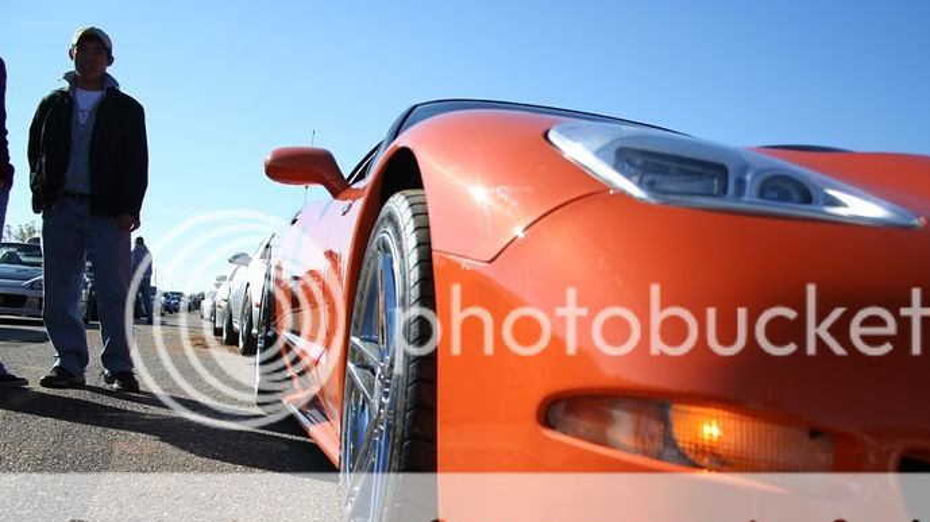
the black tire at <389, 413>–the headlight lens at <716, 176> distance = 2 ft
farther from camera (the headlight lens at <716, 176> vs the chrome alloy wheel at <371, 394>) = the chrome alloy wheel
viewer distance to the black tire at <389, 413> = 6 ft
